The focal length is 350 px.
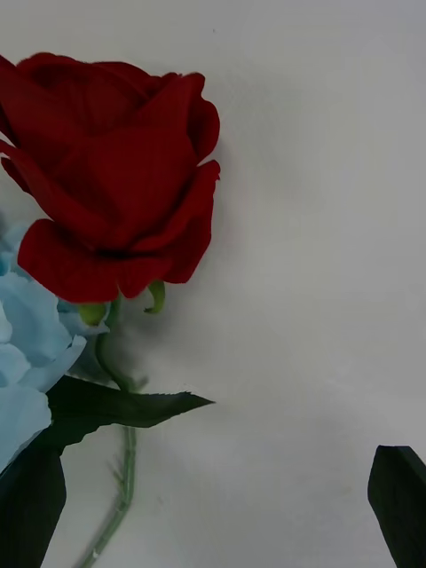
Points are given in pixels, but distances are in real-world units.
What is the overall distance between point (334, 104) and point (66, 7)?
11.6 cm

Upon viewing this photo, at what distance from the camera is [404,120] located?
0.14 metres

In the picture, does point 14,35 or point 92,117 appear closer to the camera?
point 92,117

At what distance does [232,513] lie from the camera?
19.3 centimetres

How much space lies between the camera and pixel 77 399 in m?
0.16

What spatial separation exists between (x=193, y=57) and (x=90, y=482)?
0.22 meters

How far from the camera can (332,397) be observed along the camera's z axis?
172mm

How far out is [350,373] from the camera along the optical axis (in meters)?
0.17

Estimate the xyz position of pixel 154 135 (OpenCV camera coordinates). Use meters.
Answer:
(-0.015, -0.043, 0.100)

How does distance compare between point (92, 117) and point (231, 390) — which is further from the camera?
point (231, 390)

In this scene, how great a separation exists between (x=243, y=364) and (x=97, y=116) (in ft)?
0.41

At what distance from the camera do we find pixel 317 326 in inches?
6.46

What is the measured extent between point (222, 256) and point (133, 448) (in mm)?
115

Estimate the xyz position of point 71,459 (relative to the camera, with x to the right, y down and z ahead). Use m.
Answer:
(-0.076, 0.097, 0.192)

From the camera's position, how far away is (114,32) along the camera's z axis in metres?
0.14

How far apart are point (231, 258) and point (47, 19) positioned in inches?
4.90

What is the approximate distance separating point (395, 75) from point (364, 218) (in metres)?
0.06

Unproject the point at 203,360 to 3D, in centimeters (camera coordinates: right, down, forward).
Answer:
(-0.2, 3.7, 17.2)

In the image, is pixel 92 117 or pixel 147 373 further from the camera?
pixel 147 373

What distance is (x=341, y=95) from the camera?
0.461 feet

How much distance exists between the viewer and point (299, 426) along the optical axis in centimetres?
17.7
